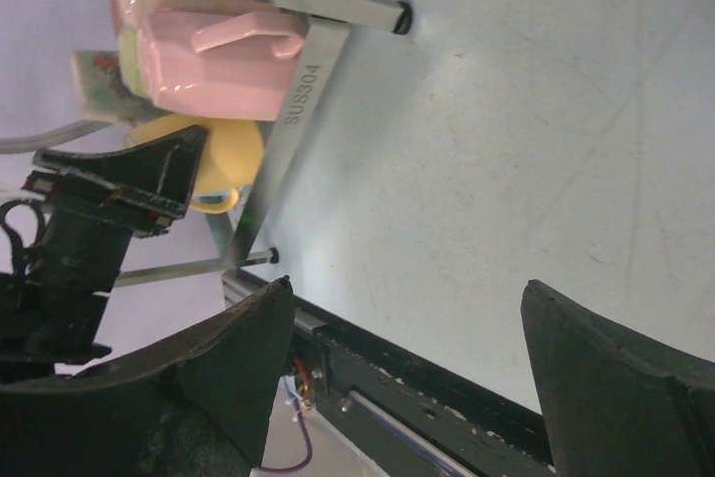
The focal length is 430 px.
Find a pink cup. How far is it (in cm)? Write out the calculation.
Position in the image: (216, 59)
Opposite edges: (139, 59), (295, 67)
Apparent size = sqrt((295 - 139)^2 + (67 - 59)^2) = 156 px
True size: about 11.3 cm
Depth = focal length * true size / apparent size = 430 * 11.3 / 156 = 31.1 cm
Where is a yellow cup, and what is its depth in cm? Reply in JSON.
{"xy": [233, 149], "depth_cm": 38.6}
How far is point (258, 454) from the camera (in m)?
0.114
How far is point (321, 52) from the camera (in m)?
0.314
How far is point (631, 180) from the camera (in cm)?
22.1
